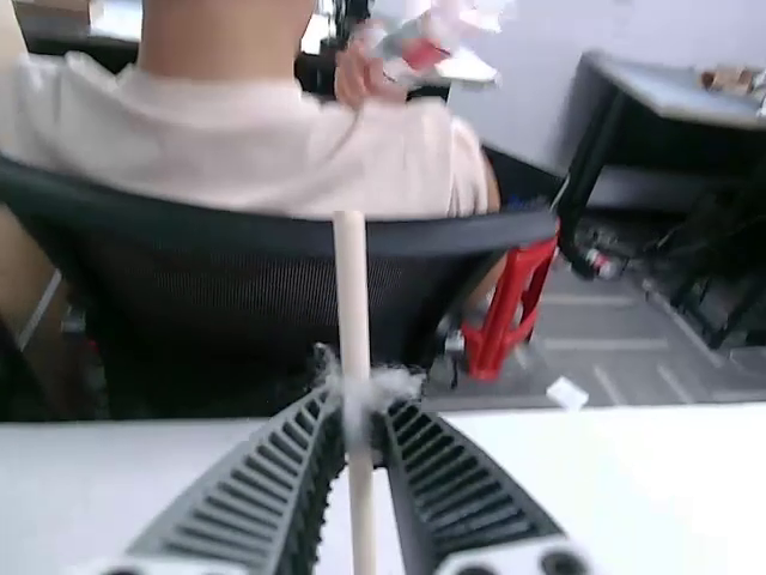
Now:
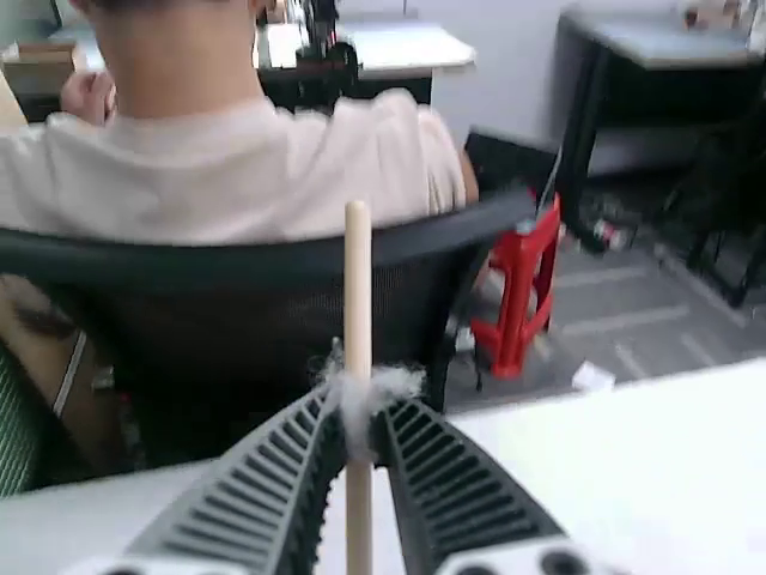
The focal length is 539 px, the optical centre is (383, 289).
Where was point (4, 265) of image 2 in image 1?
out of view
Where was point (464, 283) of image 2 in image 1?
[465, 287]
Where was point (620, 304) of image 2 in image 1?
[602, 330]
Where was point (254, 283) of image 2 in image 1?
[253, 253]
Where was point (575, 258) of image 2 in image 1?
[564, 279]
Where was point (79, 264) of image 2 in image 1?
[67, 204]
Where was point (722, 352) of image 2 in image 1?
[695, 387]
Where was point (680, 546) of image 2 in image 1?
out of view
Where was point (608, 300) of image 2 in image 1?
[591, 324]
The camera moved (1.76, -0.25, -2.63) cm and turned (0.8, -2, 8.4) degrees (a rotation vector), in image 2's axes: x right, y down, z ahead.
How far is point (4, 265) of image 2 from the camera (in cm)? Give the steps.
Match in image 1: out of view, so can't triangulate
Estimated depth ≈ 40.6 cm
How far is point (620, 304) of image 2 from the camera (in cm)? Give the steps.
Match in image 1: (602, 330)
Lens distortion: small
Without the rotation = (602, 330) rotated by (-0.8, 2, -8.4) degrees = (629, 304)
Parallax in x = 629 − 620 = 9 px, too small to triangulate
Estimated depth ≈ 184.2 cm
